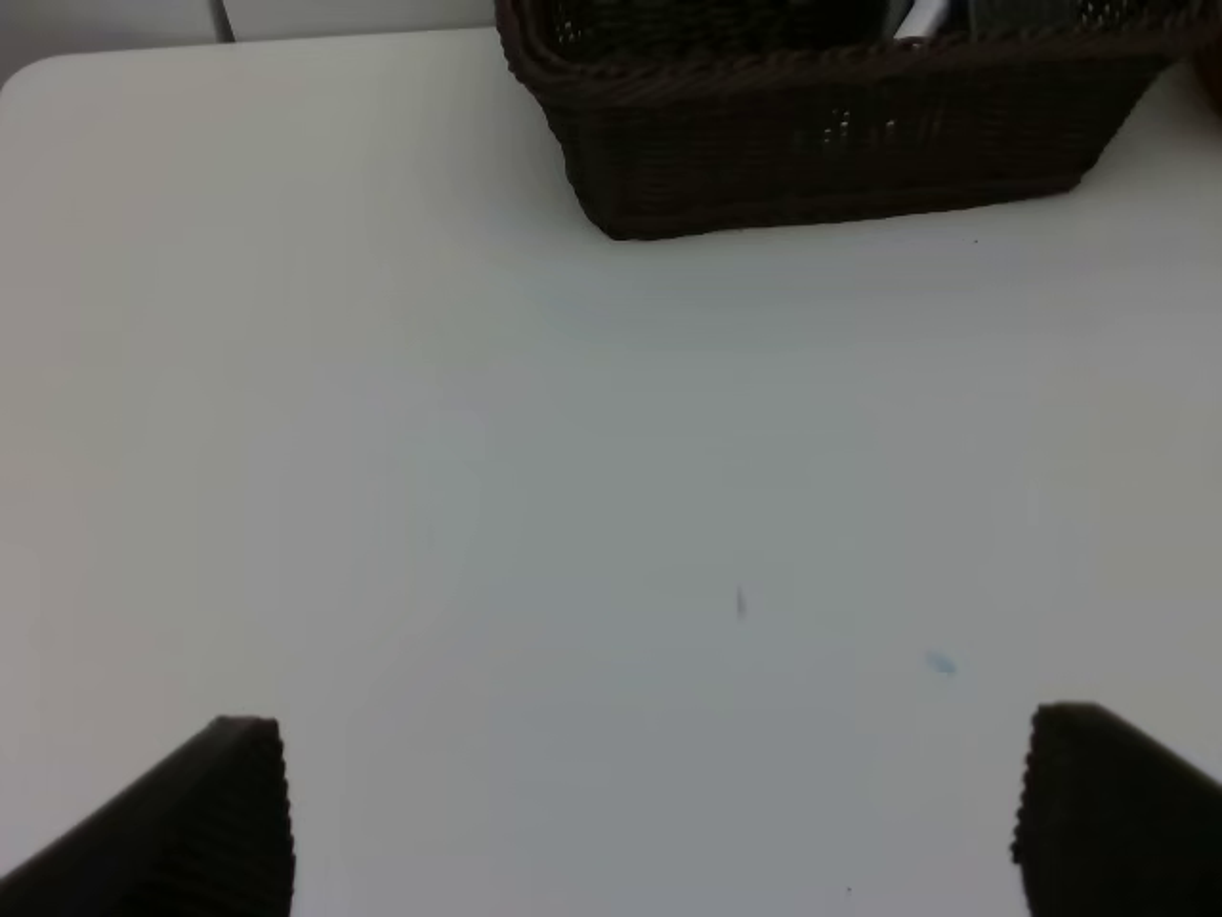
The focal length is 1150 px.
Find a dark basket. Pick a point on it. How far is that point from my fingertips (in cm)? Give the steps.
Where the fingertips would meet: at (653, 748), depth ≈ 12.4 cm
Dark basket: at (697, 115), depth ≈ 46.7 cm
Ahead = object depth − fingertip depth = 46.7 − 12.4 = 34.3 cm
Right of the fingertips ≈ 2.7 cm
Down from the fingertips ≈ -17.1 cm
Total distance = √(ahead² + right² + down²) = √(34.3² + 2.7² + (-17.1)²) = 38.4 cm
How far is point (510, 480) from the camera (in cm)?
45.7
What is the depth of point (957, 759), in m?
0.390
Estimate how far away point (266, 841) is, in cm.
11.5
